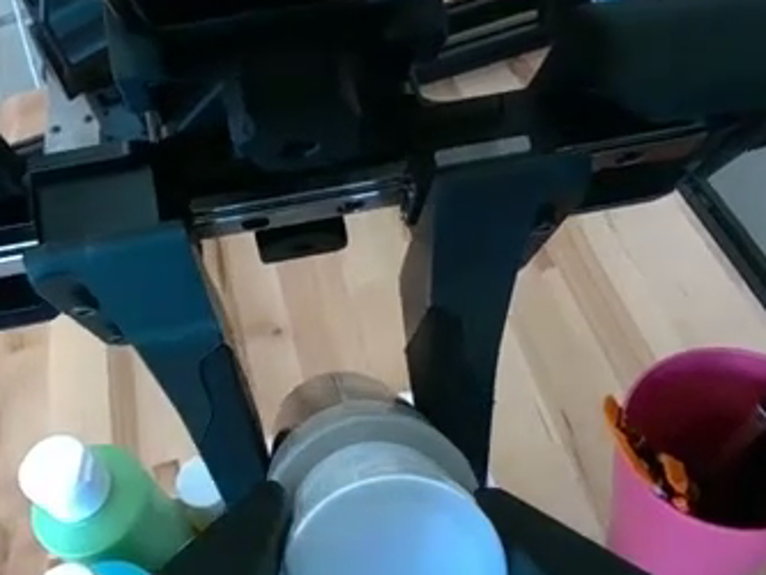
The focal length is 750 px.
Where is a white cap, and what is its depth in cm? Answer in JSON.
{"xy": [63, 474], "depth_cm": 27.3}
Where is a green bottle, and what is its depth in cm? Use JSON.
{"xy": [104, 516], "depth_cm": 28.7}
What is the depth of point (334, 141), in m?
0.14
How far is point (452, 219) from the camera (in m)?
0.13
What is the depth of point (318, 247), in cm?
17.5
